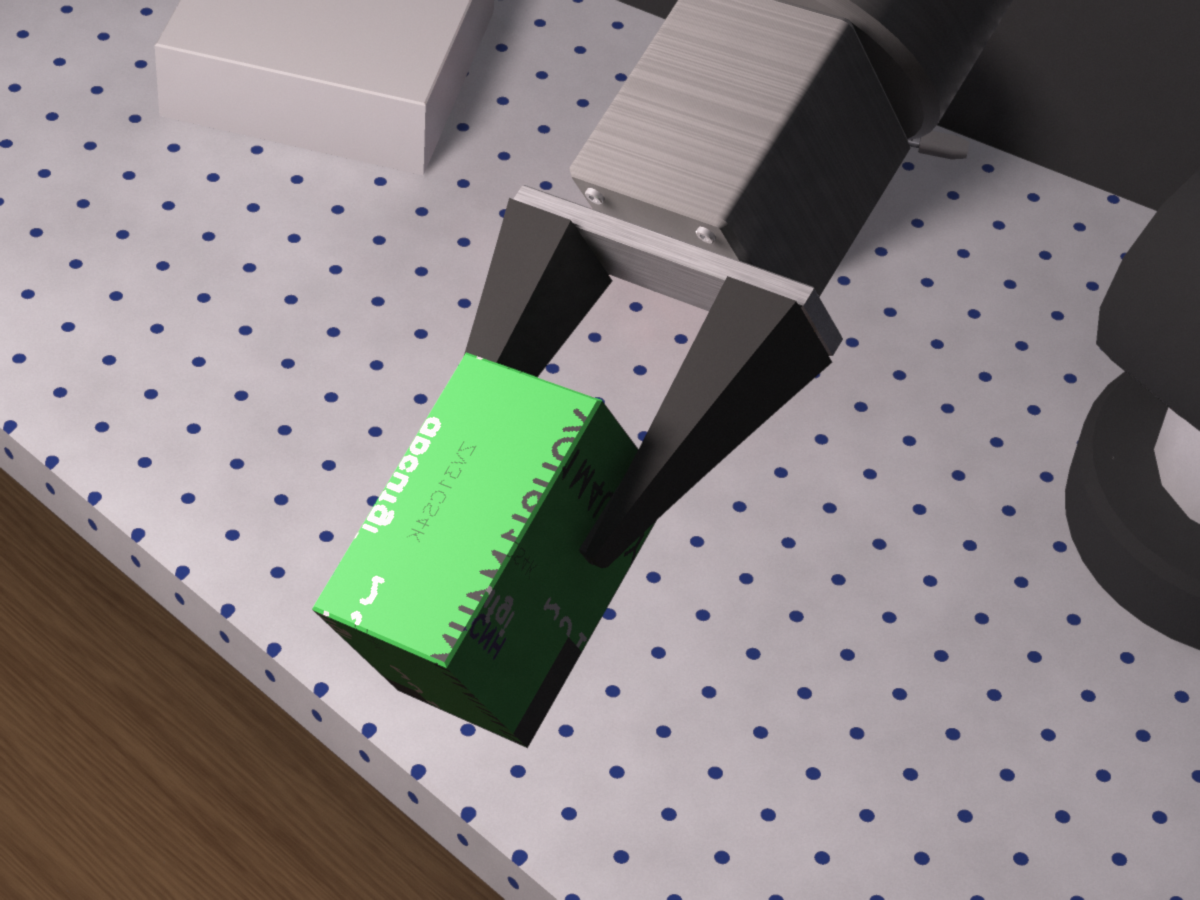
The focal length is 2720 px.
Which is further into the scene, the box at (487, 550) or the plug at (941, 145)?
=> Looks like the plug.
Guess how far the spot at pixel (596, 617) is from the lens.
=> 65.7 centimeters or so.
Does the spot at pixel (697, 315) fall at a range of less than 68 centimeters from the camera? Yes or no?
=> No
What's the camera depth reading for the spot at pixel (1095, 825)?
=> 93.0 centimeters from the camera.
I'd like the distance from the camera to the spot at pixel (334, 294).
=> 106.8 centimeters, roughly.
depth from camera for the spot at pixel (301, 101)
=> It's about 110.0 centimeters away.
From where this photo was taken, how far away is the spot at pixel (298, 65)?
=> 109.5 centimeters.
